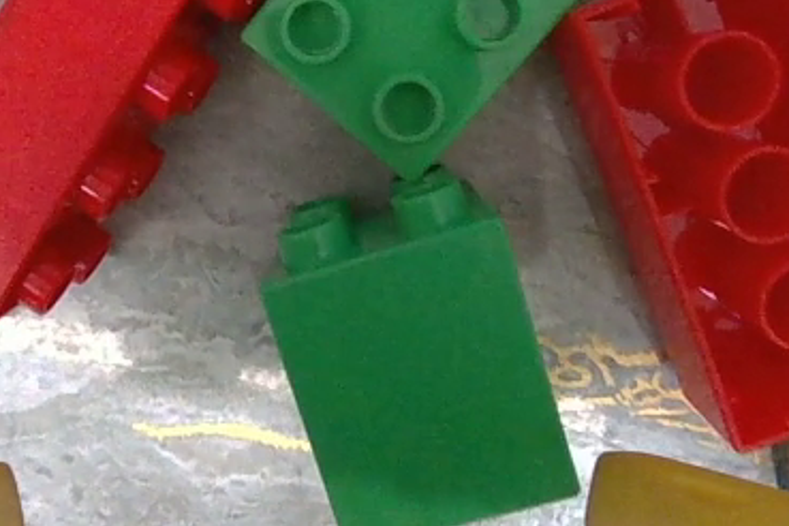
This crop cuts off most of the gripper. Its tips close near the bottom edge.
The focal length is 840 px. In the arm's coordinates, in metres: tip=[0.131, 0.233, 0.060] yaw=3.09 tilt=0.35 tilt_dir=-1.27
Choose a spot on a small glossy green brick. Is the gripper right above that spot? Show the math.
Small glossy green brick: pixel (413, 364)
Where the gripper would land: (320, 447)
Gap right in the image ≈ 0.012 m
Gap up in the image ≈ 0.011 m
Image right, in the arm's axes = (cos(yaw), sin(yaw)) = (cos(3.09), sin(3.09)) = (-0.999, 0.052)
Image up, in the arm's axes = (-sin(yaw), cos(yaw)) = (-0.052, -0.999)
Move = gap right × image right + gap up × image up = 0.012 × (-0.999, 0.052) + 0.011 × (-0.052, -0.999) = (-0.013, -0.010) m
Target = tip + move = (0.131, 0.233) + (-0.013, -0.010) = (0.118, 0.223) m
Distance to move = √((-0.013)² + (-0.010)²) = 0.016 m
Lined up (within 0.02 m)? 0.016 < 0.02, so yes
